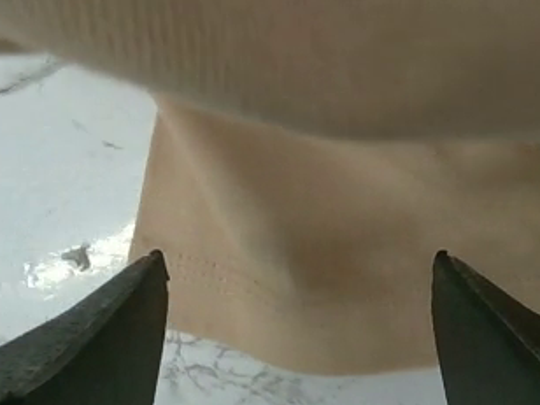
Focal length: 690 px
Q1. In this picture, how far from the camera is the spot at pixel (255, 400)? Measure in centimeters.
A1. 21.1 centimeters

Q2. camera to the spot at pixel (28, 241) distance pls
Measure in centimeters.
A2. 20.7 centimeters

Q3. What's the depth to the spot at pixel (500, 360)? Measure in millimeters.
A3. 101 millimeters

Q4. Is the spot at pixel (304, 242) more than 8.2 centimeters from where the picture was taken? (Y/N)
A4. Y

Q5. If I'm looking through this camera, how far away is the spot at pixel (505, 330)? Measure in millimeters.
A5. 101 millimeters

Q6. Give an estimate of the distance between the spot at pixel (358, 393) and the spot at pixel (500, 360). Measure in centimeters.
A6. 11.1 centimeters

